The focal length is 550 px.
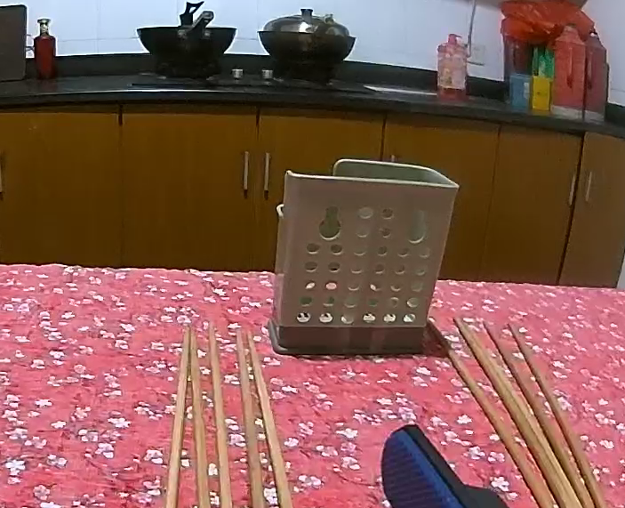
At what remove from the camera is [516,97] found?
2104 mm

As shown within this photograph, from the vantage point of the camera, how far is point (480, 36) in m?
2.169

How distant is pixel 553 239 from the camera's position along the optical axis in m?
1.891

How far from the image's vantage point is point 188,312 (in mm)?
475

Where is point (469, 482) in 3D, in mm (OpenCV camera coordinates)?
(105, 135, 310)

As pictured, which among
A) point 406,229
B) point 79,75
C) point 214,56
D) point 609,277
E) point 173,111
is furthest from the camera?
point 609,277

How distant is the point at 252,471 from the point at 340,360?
15.6 cm

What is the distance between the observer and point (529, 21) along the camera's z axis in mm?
2021

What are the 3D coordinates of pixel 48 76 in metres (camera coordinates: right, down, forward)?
(-0.916, -0.661, 1.740)

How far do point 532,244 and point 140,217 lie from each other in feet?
4.396

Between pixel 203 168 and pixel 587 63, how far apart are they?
5.267 feet

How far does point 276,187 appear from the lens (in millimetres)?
1576

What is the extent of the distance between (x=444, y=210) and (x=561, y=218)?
1.673m

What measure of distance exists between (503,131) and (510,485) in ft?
5.167

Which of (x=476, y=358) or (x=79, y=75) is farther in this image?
(x=79, y=75)

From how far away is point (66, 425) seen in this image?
0.305m

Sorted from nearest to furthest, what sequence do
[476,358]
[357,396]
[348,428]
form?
[348,428], [357,396], [476,358]

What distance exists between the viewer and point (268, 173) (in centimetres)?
155.5

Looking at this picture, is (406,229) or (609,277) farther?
(609,277)

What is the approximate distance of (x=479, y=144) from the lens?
169.5 centimetres

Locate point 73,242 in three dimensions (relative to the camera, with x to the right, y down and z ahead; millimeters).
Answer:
(-685, -37, 1476)

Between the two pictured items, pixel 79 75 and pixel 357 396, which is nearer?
pixel 357 396

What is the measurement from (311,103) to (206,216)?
1.451 ft
